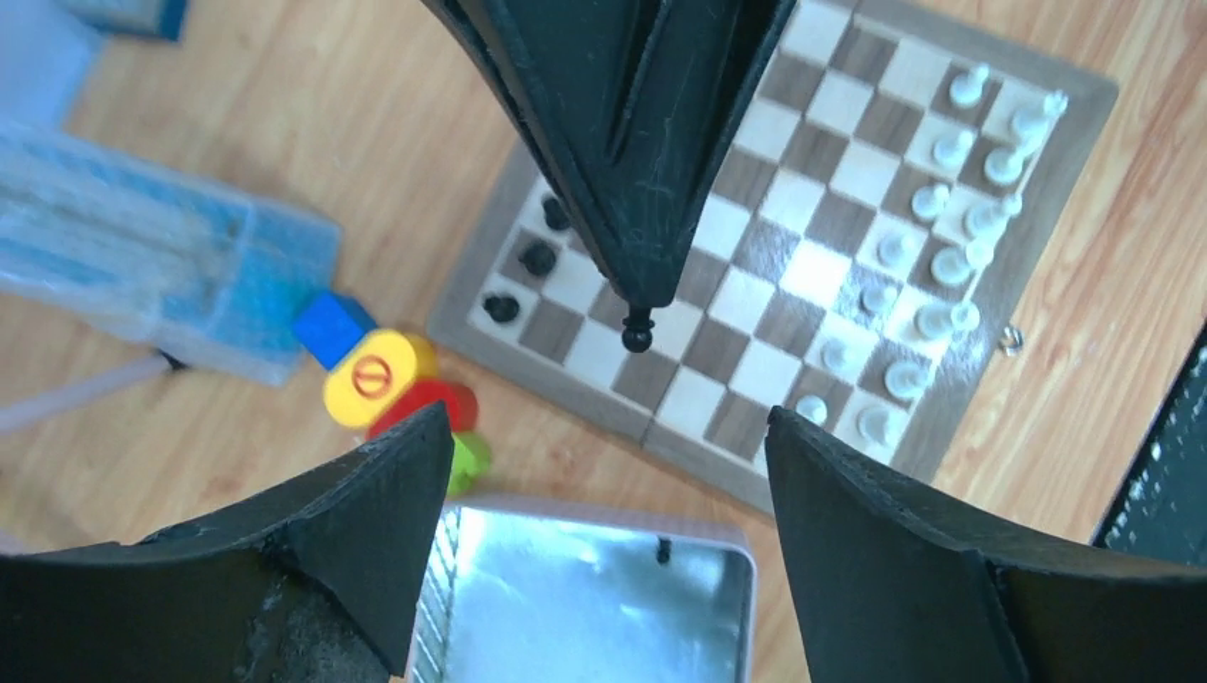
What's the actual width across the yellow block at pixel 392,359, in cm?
Roughly 3.9 cm.
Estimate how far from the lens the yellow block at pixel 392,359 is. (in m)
0.353 m.
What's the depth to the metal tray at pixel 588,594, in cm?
Its depth is about 35.7 cm.
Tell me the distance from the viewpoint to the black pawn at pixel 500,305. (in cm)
Somewhere near 34.2 cm.
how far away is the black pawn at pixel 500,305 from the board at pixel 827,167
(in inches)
The distance is about 7.7 in.
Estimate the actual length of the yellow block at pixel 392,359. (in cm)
I'd say 6.8 cm.
